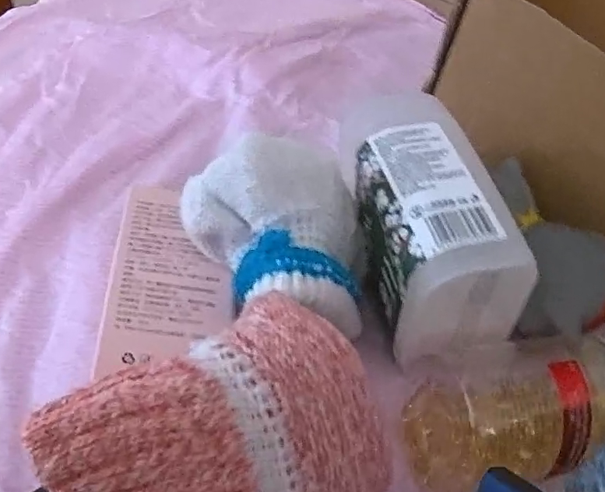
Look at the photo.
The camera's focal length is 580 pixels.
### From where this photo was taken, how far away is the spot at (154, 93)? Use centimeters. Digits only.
28.6

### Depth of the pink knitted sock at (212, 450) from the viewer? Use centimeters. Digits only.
11.7

